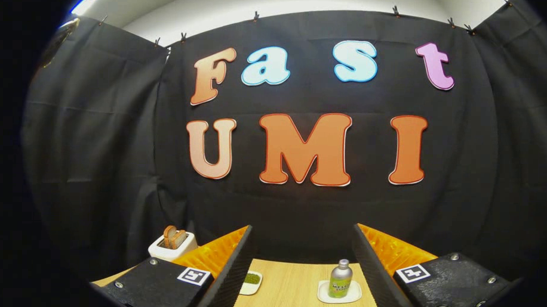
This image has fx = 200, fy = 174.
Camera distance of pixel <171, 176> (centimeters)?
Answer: 94.8 cm
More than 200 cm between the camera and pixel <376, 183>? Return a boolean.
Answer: false
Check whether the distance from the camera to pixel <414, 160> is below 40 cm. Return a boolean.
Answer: false
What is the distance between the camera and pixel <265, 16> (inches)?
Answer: 31.1 in
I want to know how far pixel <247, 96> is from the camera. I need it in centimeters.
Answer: 80.6 cm
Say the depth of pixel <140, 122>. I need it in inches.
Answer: 35.8 in
